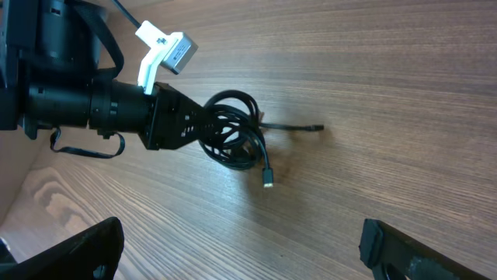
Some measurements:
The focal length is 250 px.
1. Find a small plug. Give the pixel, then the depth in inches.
[269, 181], 14 inches
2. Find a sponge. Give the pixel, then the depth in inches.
I don't see the sponge anywhere in the frame.
